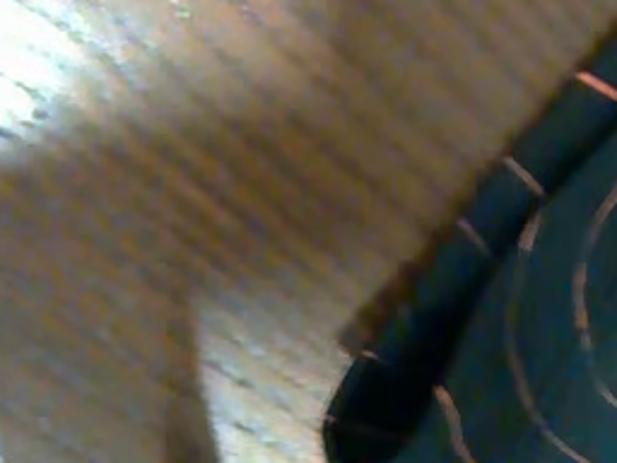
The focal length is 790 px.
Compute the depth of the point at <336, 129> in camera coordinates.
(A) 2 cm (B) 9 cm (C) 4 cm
B

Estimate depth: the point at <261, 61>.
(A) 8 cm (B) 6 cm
A

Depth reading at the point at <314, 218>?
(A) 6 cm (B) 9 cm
B

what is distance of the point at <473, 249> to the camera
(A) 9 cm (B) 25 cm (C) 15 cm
A

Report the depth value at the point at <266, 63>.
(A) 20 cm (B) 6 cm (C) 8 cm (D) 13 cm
C

